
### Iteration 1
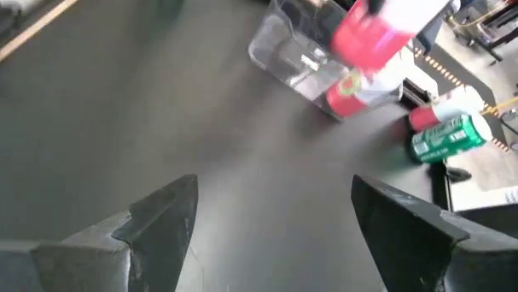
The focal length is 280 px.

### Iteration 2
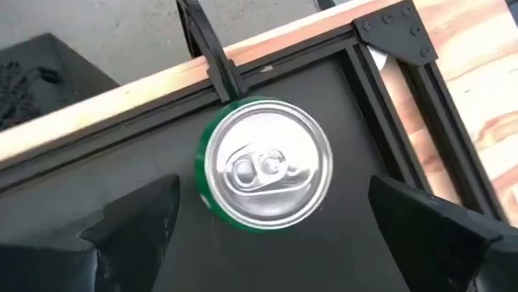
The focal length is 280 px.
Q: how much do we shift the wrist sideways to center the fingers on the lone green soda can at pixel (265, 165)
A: Roughly 0.003 metres to the left.
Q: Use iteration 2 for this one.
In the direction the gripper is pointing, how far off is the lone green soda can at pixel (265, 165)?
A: I'd say 0.010 metres.
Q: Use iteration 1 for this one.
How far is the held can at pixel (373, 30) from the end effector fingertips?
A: Estimated at 0.212 metres.
